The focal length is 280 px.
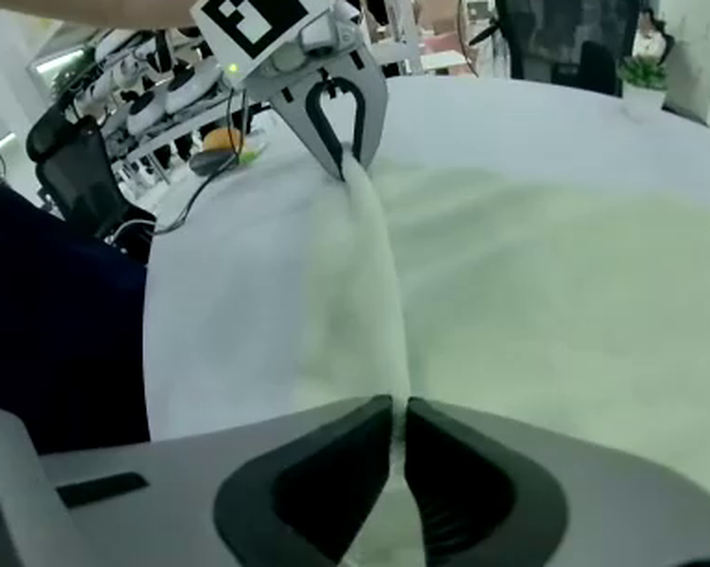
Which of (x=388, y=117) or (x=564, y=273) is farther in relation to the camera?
(x=388, y=117)

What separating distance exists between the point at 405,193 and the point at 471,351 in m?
0.162

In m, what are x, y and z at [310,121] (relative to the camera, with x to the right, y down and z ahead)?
(-0.042, -0.140, 0.222)

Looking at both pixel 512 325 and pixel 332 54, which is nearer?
pixel 512 325

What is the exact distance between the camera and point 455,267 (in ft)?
0.572

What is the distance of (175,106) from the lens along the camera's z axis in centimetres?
108.0

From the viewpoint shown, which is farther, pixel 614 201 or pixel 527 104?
pixel 527 104

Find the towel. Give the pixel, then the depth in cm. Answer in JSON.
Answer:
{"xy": [653, 315], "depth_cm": 10.4}

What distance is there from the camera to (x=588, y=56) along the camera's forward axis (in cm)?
56.5

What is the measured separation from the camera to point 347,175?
0.822 ft

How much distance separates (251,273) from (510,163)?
0.868 feet

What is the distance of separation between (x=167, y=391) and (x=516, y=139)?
40.7 cm

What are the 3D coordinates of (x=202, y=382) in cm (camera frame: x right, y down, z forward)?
(-10.7, 6.9, 18.3)

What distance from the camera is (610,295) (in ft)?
0.400

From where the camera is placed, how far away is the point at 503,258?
0.544ft

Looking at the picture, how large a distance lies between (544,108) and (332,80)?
1.009ft

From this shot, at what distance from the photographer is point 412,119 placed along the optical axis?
366 millimetres

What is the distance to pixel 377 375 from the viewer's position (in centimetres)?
14.0
